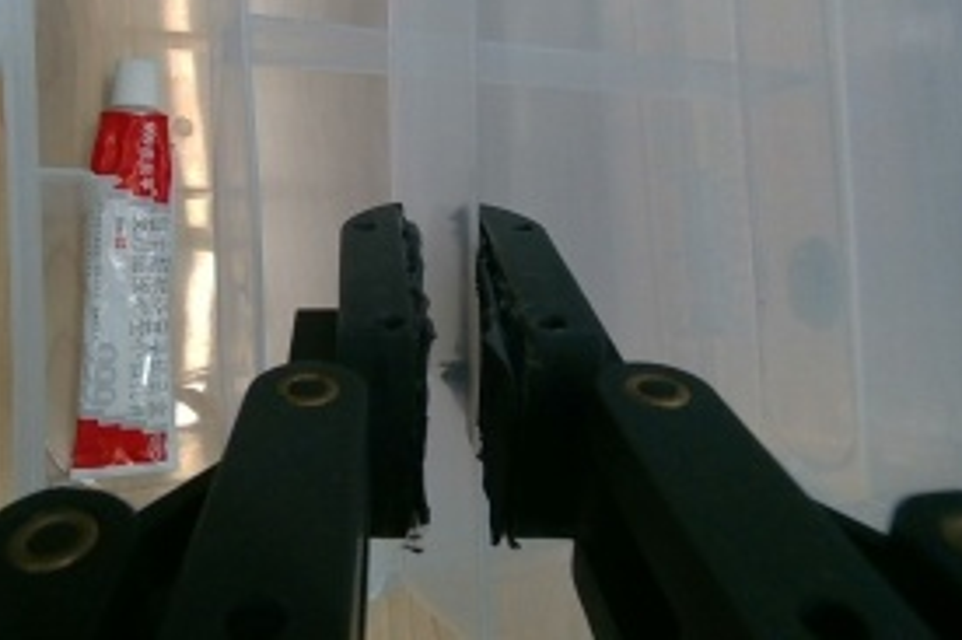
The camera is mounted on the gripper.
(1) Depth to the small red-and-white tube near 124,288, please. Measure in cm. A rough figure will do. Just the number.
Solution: 24
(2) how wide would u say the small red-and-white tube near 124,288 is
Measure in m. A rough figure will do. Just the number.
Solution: 0.03
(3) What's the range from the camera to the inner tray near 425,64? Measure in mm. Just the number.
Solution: 131
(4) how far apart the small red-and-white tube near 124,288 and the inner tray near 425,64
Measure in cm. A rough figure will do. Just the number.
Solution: 15
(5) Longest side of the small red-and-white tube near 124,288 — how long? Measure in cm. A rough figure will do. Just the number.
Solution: 13
